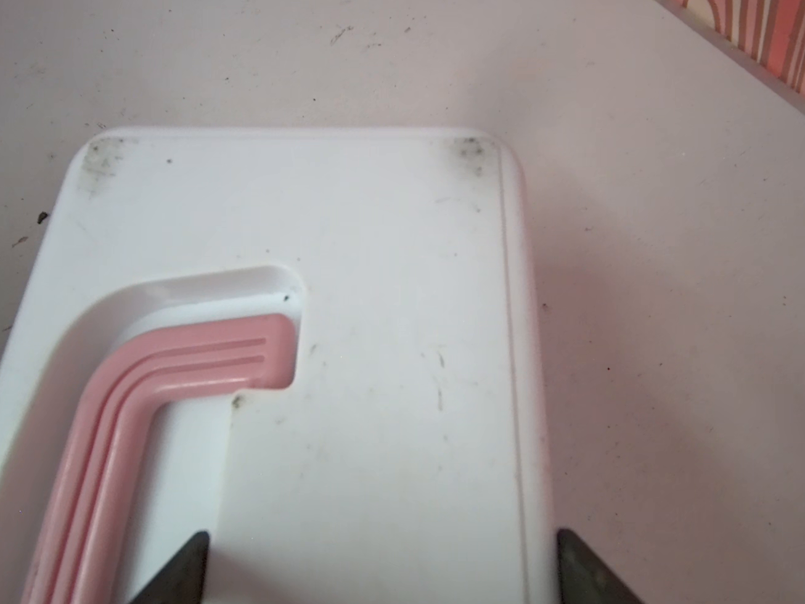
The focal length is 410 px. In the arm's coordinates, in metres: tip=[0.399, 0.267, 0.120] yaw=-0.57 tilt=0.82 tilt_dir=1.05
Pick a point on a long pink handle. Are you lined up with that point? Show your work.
Long pink handle: pixel (203, 359)
Going straight down, the gripper lands at: (370, 554)
Error right in the image ≈ -0.040 m
Error up in the image ≈ 0.041 m
Image right, in the arm's axes = (cos(yaw), sin(yaw)) = (cos(-0.57), sin(-0.57)) = (0.842, -0.540)
Image up, in the arm's axes = (-sin(yaw), cos(yaw)) = (0.540, 0.842)
Move = error right * image right + error up * image up = -0.040 * (0.842, -0.540) + 0.041 * (0.540, 0.842) = (-0.012, 0.056) m
Target = tip + move = (0.399, 0.267) + (-0.012, 0.056) = (0.387, 0.323) m
Length of the move = sqrt((-0.012)^2 + 0.056^2) = 0.057 m
Lined up (within 0.02 m)? 0.057 >= 0.02, so no
